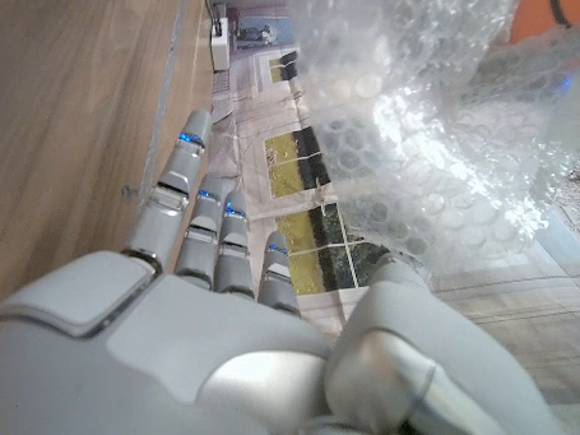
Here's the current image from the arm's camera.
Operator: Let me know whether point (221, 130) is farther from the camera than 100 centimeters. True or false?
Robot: False
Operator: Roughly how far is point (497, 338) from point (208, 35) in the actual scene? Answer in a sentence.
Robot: The direct distance between point (497, 338) and point (208, 35) works out to 87.1 centimeters.
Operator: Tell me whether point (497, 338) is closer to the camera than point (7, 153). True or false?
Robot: False
